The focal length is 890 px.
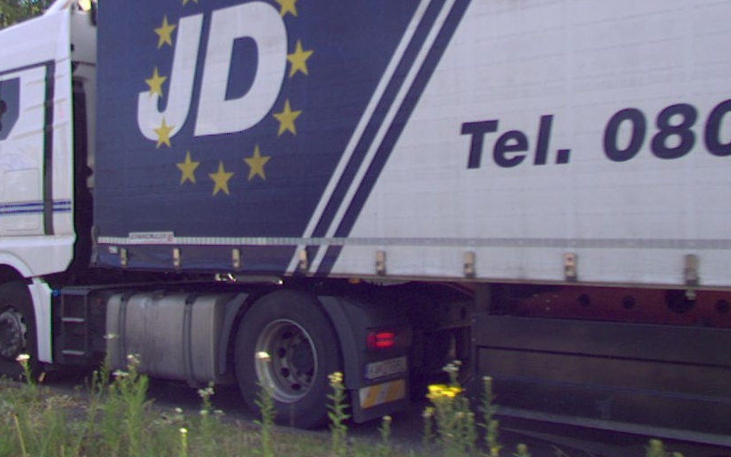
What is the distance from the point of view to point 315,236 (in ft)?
20.2

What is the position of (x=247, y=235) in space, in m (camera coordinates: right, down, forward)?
(-0.87, 0.05, 6.53)

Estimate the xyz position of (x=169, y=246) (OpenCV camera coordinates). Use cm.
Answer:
(-159, 14, 713)

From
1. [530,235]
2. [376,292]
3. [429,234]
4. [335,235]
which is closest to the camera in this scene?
[530,235]

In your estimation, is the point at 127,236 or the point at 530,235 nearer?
the point at 530,235

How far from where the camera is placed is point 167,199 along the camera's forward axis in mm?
7081

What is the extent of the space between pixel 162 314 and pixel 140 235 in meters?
0.65

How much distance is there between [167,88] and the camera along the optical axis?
23.2 ft

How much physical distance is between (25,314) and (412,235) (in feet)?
14.6

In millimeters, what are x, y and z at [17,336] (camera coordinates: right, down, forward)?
(-3335, 1009, 8399)

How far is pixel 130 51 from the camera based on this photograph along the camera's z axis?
737cm

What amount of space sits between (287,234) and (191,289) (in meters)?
1.96

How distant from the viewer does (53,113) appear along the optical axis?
26.4 feet

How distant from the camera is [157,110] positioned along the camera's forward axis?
7.20 metres

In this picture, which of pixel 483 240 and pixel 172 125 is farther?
pixel 172 125

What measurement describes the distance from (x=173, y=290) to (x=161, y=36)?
2133mm

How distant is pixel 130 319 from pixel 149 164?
1267 mm

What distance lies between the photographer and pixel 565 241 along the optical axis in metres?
5.10

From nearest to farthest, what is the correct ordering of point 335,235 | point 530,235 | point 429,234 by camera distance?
1. point 530,235
2. point 429,234
3. point 335,235

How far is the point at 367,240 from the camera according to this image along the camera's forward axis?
589 cm

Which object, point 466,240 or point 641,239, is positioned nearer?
point 641,239

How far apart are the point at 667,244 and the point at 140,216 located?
4.17m

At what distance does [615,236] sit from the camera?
493 cm
